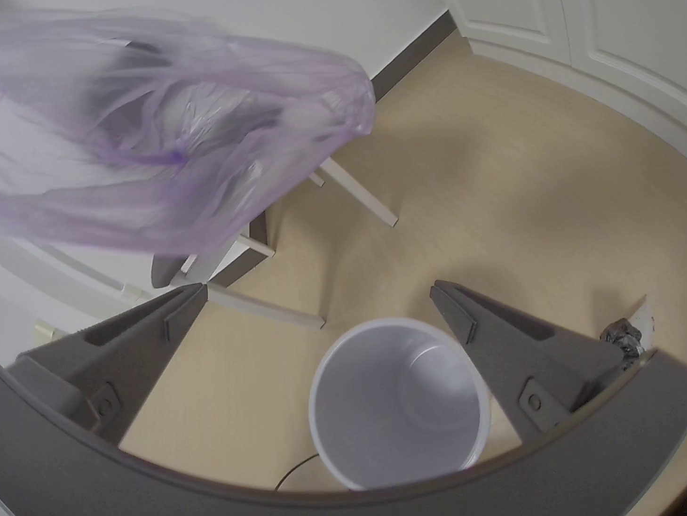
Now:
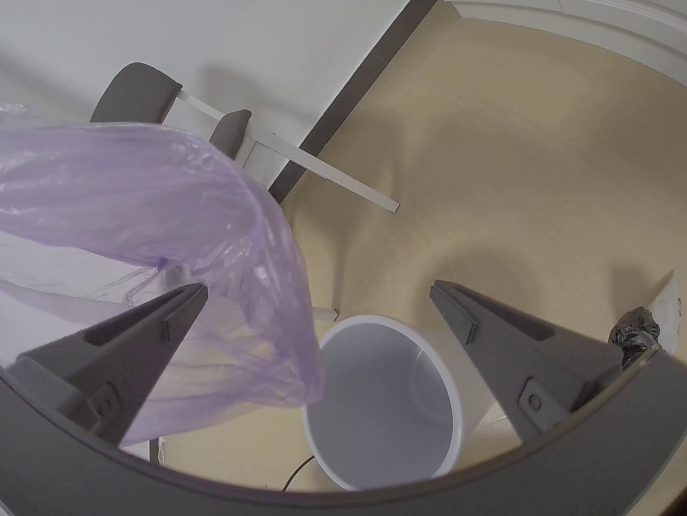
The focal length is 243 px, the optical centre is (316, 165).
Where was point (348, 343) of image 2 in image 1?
[358, 347]
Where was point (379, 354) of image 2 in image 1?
[379, 360]
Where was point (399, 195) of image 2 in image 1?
[398, 210]
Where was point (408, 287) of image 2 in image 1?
[403, 299]
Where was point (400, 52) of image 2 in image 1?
[409, 76]
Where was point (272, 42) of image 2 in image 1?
[291, 43]
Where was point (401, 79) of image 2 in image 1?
[408, 101]
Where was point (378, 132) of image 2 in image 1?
[380, 148]
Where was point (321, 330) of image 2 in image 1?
[305, 336]
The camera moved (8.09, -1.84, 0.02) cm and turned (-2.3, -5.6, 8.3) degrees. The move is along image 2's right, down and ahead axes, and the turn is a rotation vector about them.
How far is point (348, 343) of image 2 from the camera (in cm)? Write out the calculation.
Same point in image 1: (358, 347)
Lens distortion: too large to triangulate
Depth ≈ 29.9 cm
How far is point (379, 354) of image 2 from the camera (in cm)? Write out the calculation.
Same point in image 1: (379, 360)
Lens distortion: too large to triangulate
Depth ≈ 33.5 cm
